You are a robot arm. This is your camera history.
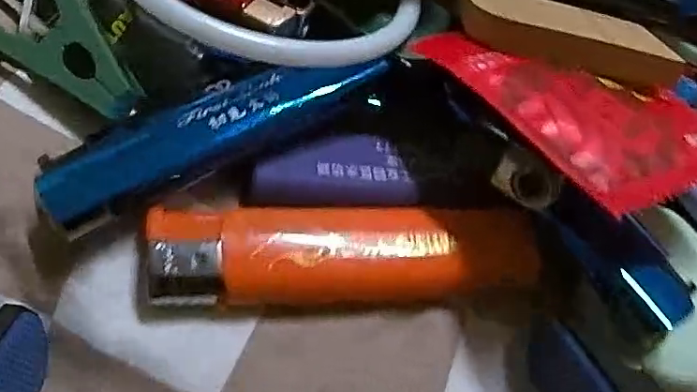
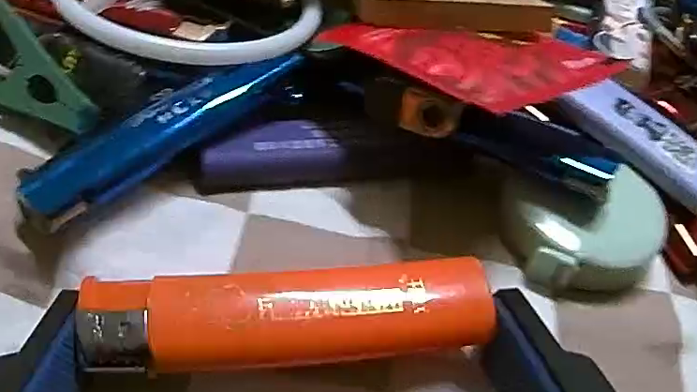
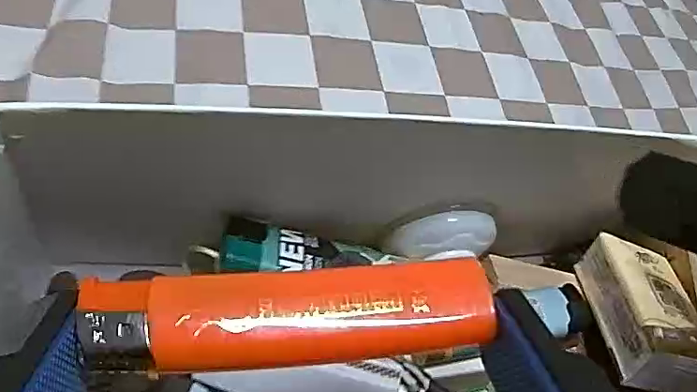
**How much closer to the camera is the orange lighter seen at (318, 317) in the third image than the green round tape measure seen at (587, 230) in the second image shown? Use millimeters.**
26

